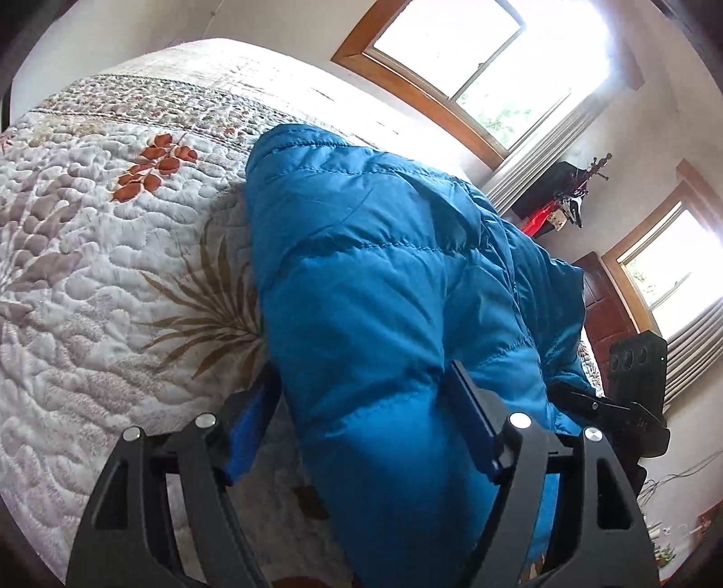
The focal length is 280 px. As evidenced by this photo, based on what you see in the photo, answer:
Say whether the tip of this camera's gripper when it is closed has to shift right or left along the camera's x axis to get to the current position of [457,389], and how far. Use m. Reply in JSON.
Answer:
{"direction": "right", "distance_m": 0.035}

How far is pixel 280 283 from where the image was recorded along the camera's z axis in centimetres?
11.3

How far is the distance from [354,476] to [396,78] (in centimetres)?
188.7

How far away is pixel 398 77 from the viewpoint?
4.293 feet

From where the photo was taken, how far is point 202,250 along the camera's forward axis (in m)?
0.156

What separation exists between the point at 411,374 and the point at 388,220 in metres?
0.071

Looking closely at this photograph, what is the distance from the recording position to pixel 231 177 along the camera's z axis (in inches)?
8.06

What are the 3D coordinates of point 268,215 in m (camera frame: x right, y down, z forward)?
(-0.048, -0.042, 0.131)

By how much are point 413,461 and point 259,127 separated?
353mm

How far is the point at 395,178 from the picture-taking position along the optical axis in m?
0.150

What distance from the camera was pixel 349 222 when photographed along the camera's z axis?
0.396ft

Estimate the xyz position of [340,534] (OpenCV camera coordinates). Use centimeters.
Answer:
(-0.9, 9.2, 7.9)

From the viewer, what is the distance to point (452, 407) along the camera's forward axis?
9.6 centimetres

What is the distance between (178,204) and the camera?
16.0 cm

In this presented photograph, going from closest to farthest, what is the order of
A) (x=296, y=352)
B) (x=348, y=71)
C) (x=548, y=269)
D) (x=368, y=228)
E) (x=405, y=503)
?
(x=405, y=503)
(x=296, y=352)
(x=368, y=228)
(x=548, y=269)
(x=348, y=71)

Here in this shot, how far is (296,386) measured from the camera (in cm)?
9.9

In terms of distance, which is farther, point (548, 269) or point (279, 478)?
point (548, 269)

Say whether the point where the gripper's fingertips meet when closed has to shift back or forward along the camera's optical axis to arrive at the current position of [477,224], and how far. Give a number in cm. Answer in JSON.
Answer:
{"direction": "forward", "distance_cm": 2.3}

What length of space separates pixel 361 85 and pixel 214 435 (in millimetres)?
1824

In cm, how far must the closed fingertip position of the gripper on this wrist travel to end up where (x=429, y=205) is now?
9.7

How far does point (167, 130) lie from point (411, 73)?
1.779 metres

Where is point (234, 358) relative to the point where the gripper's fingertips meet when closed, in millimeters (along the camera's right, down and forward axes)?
(-68, -2, 4)

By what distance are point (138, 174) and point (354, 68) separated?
1670 millimetres

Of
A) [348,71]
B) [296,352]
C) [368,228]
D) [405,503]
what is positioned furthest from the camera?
[348,71]

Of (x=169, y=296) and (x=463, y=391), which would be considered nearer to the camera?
(x=463, y=391)

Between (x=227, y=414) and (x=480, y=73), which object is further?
(x=480, y=73)

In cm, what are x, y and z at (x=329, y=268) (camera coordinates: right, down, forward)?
(-1.3, -1.1, 10.9)
